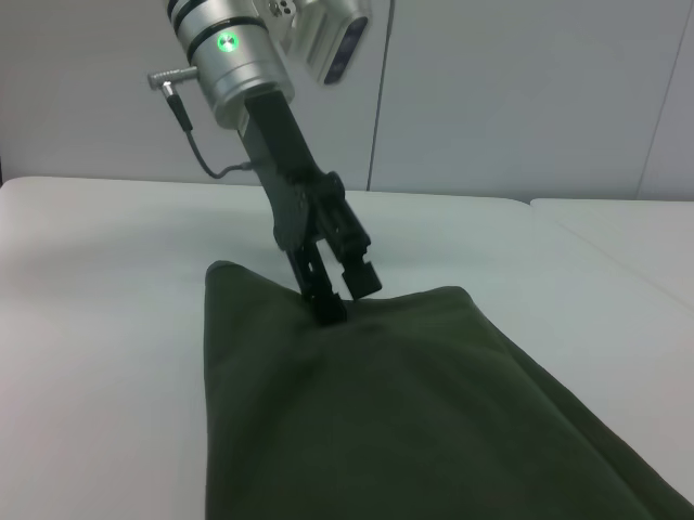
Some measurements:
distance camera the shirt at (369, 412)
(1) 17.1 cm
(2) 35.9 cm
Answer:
2
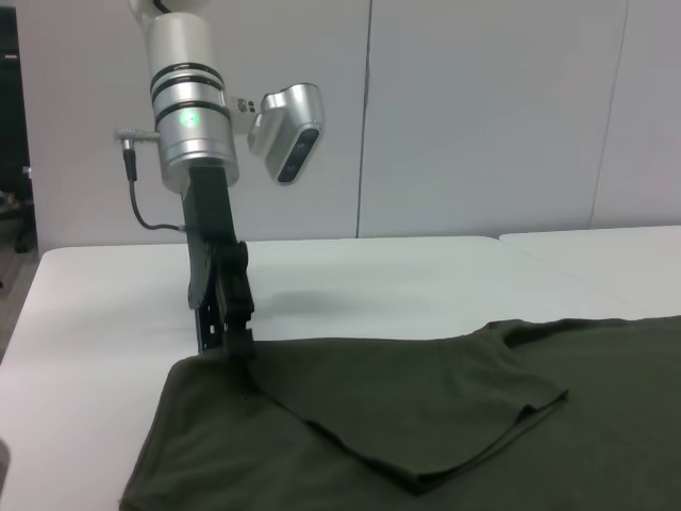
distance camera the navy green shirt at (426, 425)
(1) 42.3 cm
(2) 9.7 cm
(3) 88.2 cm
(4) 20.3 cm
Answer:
1
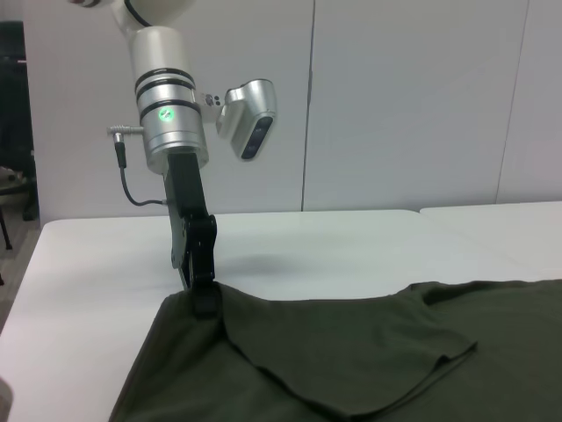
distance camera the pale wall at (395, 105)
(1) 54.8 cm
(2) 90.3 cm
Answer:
2
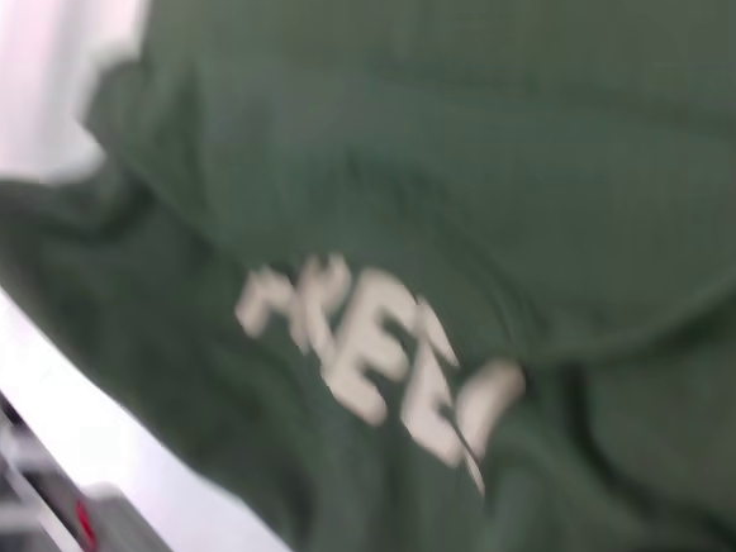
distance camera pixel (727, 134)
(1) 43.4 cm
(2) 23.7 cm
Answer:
2
